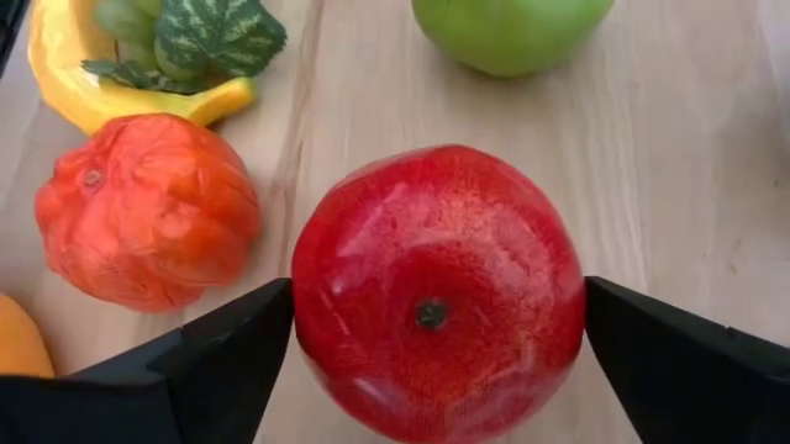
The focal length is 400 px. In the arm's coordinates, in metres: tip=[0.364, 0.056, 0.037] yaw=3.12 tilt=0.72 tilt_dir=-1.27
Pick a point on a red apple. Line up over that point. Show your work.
Red apple: pixel (437, 292)
Where the gripper would land: (435, 292)
Gap right in the picture ≈ 0.005 m
Gap up in the picture ≈ -0.004 m
Picture right, in the arm's axes = (cos(yaw), sin(yaw)) = (cos(3.12), sin(3.12)) = (-1.000, 0.022)
Picture up, in the arm's axes = (-sin(yaw), cos(yaw)) = (-0.022, -1.000)
Move = gap right * picture right + gap up * picture up = 0.005 * (-1.000, 0.022) + (-0.004) * (-0.022, -1.000) = (-0.005, 0.004) m
New position = tip + move = (0.364, 0.056) + (-0.005, 0.004) = (0.359, 0.060) m
Length of the move = sqrt((-0.005)^2 + 0.004^2) = 0.006 m
Already lined up (within 0.02 m)? 0.006 < 0.02, so yes
